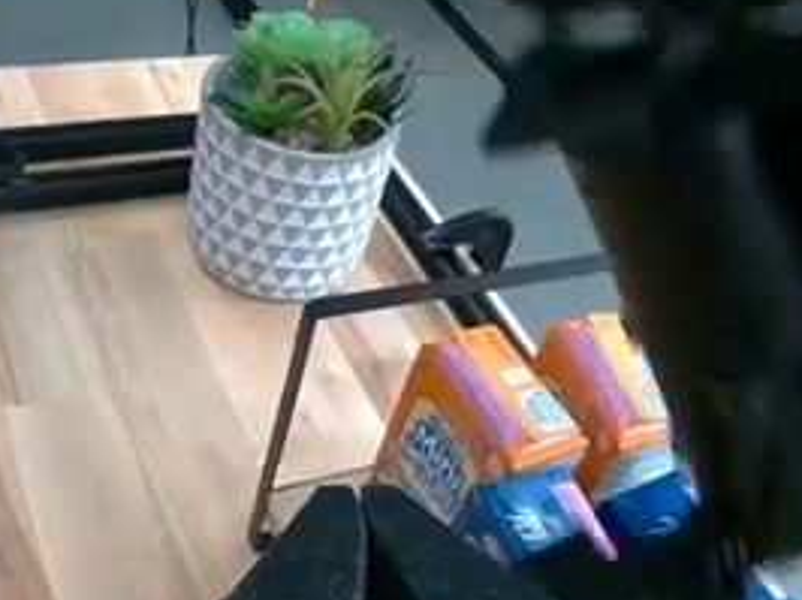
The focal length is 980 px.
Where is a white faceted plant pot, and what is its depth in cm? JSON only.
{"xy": [278, 200], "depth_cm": 62.0}
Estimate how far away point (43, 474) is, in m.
0.557
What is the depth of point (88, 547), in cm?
53.0
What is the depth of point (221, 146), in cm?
62.0
